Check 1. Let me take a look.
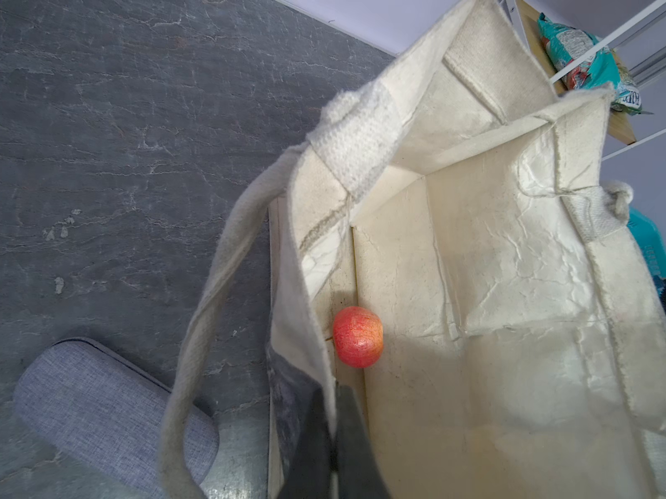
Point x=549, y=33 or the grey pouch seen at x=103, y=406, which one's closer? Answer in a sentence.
It looks like the grey pouch seen at x=103, y=406 is nearer.
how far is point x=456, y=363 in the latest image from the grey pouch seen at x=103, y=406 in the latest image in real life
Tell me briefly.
Estimated: 31.3 cm.
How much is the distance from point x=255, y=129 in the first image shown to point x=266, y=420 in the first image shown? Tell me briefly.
Looks like 33.5 cm.
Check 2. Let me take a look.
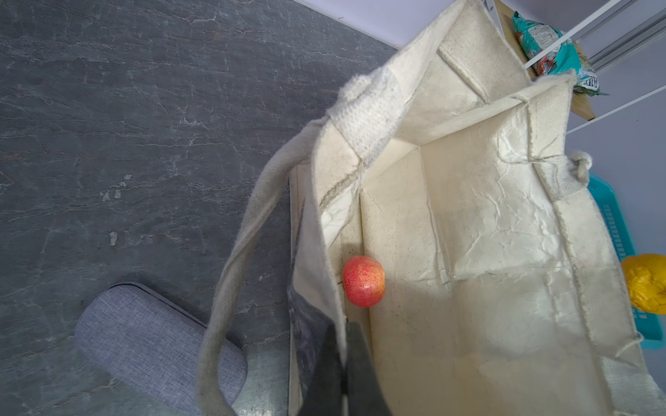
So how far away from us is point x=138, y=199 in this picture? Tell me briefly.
28.1 cm, roughly.
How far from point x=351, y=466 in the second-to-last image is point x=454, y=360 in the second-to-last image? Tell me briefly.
Best guess: 26.3 cm.
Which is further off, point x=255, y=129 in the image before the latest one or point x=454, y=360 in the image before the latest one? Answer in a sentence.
I'd go with point x=255, y=129 in the image before the latest one.
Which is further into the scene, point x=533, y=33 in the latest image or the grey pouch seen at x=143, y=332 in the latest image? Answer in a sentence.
Point x=533, y=33 in the latest image is further.
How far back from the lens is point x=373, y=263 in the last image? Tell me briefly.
31.1 cm from the camera.
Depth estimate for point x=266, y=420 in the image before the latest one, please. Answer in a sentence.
The camera is 29.1 cm from point x=266, y=420 in the image before the latest one.
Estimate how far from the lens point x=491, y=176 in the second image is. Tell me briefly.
23.3 cm from the camera.
